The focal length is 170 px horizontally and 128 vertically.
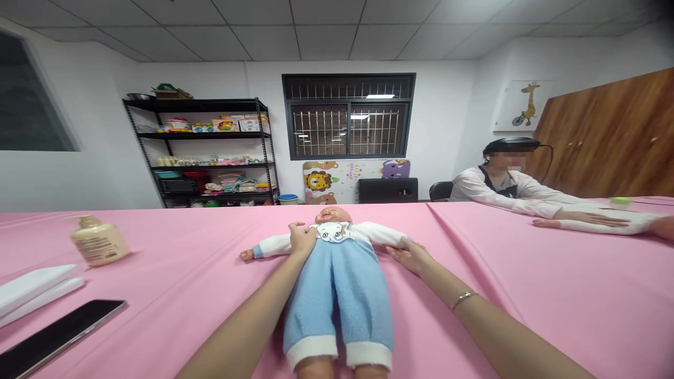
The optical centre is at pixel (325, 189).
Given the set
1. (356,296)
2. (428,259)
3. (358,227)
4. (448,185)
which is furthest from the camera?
(448,185)

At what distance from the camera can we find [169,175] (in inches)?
93.57

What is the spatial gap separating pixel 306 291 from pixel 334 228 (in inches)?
7.79

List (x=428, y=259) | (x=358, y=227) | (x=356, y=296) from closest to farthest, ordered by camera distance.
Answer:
(x=356, y=296)
(x=428, y=259)
(x=358, y=227)

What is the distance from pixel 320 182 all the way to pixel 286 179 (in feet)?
1.690

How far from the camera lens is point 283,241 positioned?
0.465m

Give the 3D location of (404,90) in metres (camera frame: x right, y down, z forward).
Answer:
(1.074, -1.780, 2.280)

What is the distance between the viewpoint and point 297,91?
2177 mm

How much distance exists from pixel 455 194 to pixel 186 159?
3145 mm

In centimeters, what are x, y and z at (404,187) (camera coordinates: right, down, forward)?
(115.4, -3.8, 244.8)

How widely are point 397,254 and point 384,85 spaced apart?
278.3 cm

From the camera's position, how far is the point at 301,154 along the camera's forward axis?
2.477m

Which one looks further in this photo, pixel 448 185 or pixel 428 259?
pixel 448 185

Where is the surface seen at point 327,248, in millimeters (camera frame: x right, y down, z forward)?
(4, 174, 372)

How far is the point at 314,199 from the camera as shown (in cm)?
245.3

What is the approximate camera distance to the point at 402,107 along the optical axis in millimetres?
2329

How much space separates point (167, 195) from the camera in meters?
2.549

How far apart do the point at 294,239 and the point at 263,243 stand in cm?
12.9

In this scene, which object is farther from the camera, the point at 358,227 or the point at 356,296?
the point at 358,227

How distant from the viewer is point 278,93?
2.086 meters

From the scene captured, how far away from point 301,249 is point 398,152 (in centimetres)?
257.0

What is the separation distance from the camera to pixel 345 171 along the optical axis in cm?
243.9
